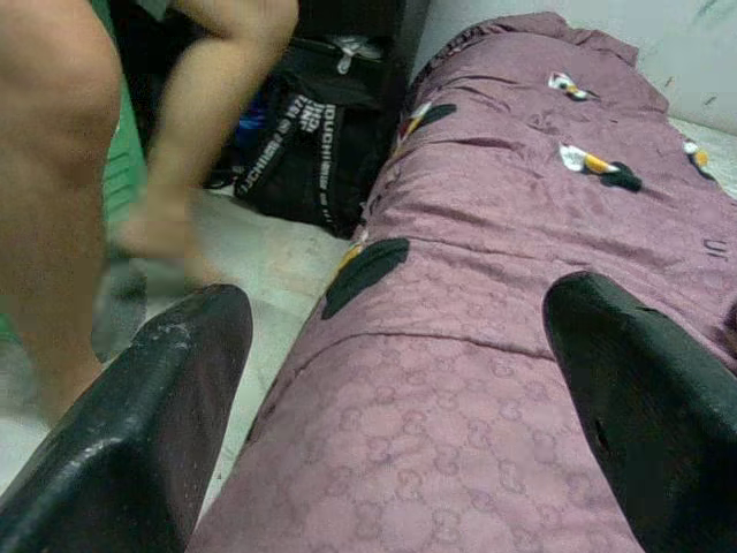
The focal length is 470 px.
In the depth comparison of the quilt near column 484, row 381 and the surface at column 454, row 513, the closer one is the surface at column 454, row 513.
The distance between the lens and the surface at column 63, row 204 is 48 cm.
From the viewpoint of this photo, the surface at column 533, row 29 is 120 cm away.
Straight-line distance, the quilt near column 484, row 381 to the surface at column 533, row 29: 120 cm.
